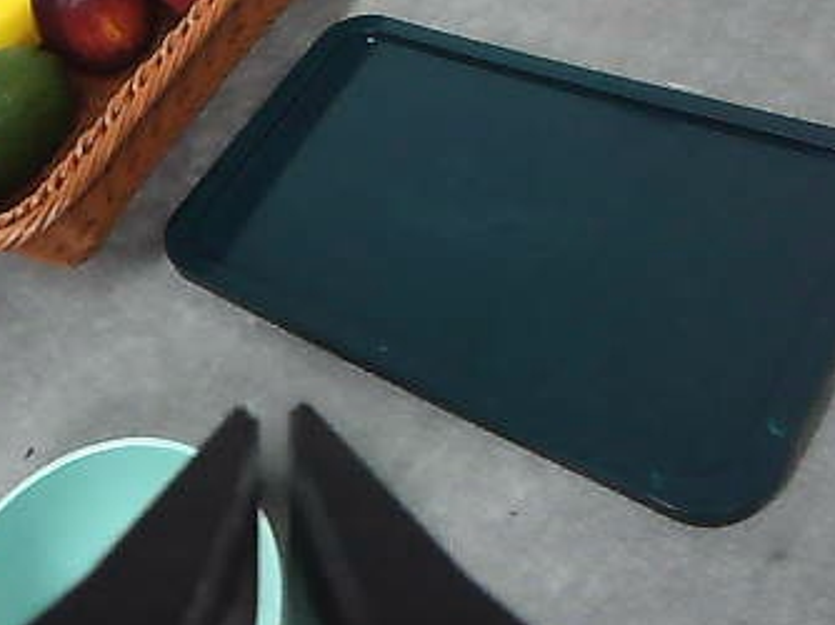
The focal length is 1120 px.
**Question:** After rotating the image 180 degrees, would the avocado be shown higher than the dark maroon fruit at pixel (91, 1)?
[A] no
[B] yes
**Answer:** B

**Question:** If the left and right halves of the photo were swapped, would the avocado end up in the right half?
[A] yes
[B] no
**Answer:** A

**Question:** Should a rope on the avocado be pulled rightwards to centre it in the frame?
[A] yes
[B] no
**Answer:** A

